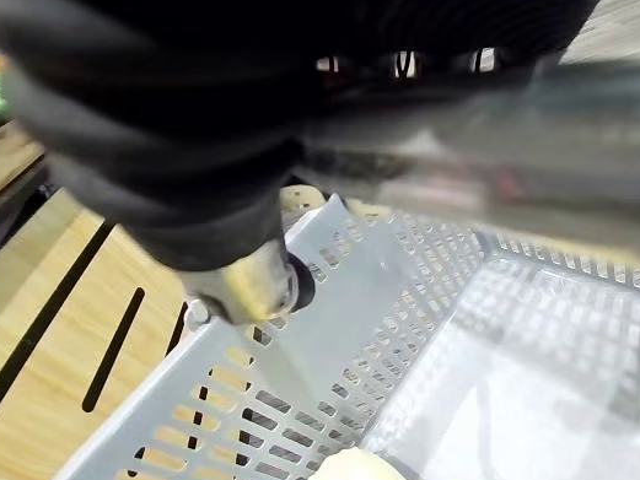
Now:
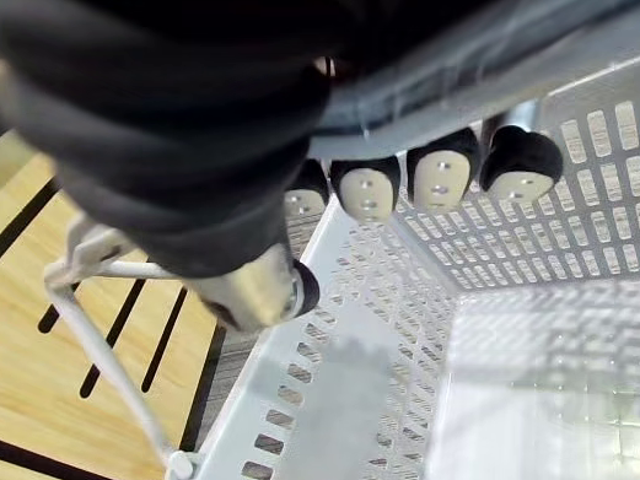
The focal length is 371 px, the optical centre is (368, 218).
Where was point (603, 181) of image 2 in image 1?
out of view
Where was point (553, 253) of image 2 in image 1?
hidden
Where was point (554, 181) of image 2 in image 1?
moved
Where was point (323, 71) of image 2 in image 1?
on the gripper
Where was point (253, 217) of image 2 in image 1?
on the gripper
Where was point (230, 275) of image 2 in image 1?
on the gripper
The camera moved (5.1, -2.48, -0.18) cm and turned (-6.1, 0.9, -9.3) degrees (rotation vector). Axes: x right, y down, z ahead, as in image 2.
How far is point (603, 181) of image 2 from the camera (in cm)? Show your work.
Match in image 1: out of view, so can't triangulate
Estimated depth ≈ 25.7 cm
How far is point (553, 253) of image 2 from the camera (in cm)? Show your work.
Match in image 1: hidden, so can't triangulate
Estimated depth ≈ 33.2 cm
